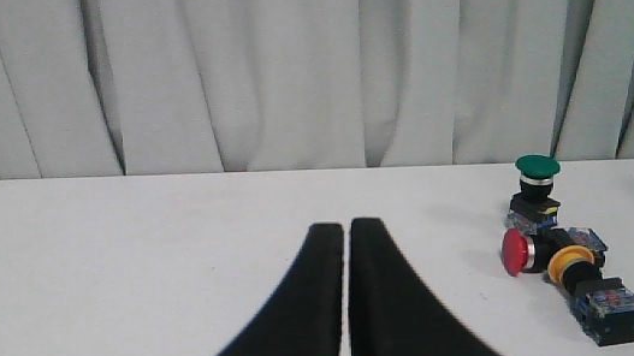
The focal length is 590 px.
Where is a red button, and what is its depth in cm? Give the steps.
Position in the image: (514, 244)
Endpoints: (514, 229), (514, 276)
Span in the image = 276 - 229 = 47 px
True span: about 3.9 cm
Distance = focal length * true span / span in the image = 590 * 3.9 / 47 = 49.0 cm
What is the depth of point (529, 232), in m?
0.530
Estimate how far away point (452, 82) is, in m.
0.667
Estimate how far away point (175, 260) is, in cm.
55.1
